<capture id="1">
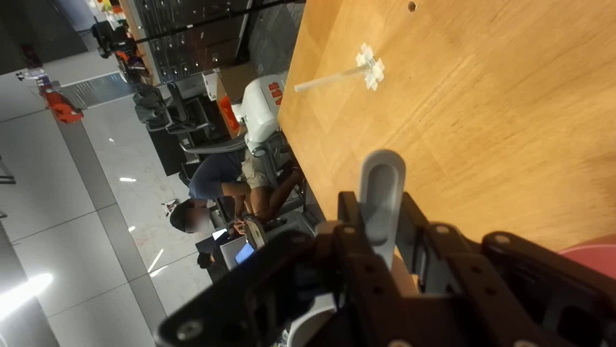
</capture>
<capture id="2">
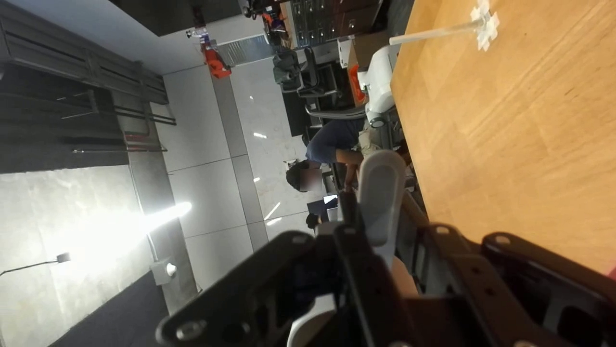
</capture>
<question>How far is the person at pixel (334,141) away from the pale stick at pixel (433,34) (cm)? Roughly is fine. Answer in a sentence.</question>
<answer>Going straight from the person at pixel (334,141) to the pale stick at pixel (433,34) covers 241 cm.</answer>
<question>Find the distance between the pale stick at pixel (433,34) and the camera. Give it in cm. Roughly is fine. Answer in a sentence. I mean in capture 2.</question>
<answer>From the lens, the pale stick at pixel (433,34) is about 36 cm away.</answer>
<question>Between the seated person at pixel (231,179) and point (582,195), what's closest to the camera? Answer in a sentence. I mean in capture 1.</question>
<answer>Looking at the seated person at pixel (231,179) and point (582,195), the camera sits closer to point (582,195).</answer>
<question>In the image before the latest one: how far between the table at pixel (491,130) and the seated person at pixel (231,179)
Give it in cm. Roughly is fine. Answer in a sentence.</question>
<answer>The straight-line distance between the table at pixel (491,130) and the seated person at pixel (231,179) is 255 cm.</answer>
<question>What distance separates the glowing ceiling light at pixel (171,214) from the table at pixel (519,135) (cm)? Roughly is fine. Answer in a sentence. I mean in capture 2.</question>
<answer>The segment joining the glowing ceiling light at pixel (171,214) and the table at pixel (519,135) has a length of 564 cm.</answer>
